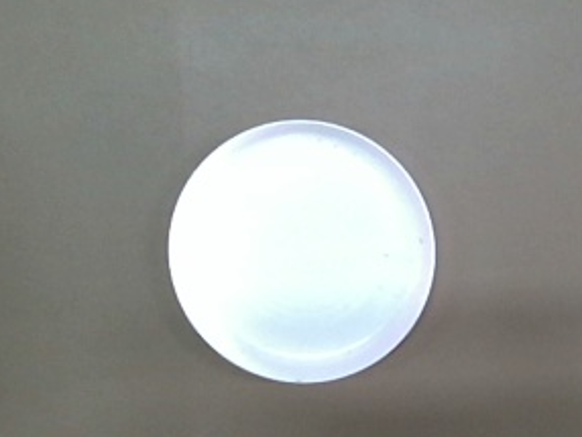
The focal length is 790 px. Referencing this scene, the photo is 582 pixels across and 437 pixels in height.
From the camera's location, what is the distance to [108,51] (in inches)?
22.79

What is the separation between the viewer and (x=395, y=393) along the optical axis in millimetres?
573

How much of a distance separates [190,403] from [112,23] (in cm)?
27.6

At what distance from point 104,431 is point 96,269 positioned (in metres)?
0.123

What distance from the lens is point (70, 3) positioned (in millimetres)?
579

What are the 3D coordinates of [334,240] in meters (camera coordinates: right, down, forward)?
(0.033, 0.017, 0.567)

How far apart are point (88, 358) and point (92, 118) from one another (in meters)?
0.174

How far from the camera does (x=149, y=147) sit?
58.1 cm

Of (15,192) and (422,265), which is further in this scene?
(15,192)

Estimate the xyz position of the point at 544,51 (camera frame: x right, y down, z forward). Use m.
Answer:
(0.177, -0.117, 0.538)

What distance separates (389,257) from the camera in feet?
1.844

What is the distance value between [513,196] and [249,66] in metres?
0.207

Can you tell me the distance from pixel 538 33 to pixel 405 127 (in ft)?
0.369

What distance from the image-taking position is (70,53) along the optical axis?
583mm

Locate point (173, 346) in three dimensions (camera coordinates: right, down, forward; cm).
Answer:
(-8.4, 9.5, 59.2)

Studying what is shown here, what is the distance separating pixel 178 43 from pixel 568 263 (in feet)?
1.038

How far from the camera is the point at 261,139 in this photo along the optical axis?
1.836 ft

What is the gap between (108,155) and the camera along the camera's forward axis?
1.921ft

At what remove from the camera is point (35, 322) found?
60.4 centimetres
